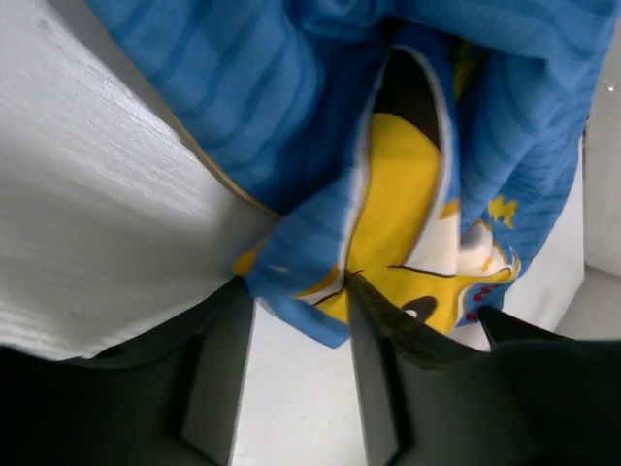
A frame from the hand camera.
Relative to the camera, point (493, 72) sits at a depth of twelve centimetres.
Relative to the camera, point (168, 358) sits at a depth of seven centimetres.
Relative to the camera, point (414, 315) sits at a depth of fifteen centimetres.
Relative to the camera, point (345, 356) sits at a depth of twenty-three centimetres.
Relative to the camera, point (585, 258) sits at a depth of seventy-six centimetres.
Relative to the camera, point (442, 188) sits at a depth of thirteen centimetres.
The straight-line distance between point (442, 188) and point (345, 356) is thirteen centimetres.
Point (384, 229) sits thirteen centimetres from the camera.
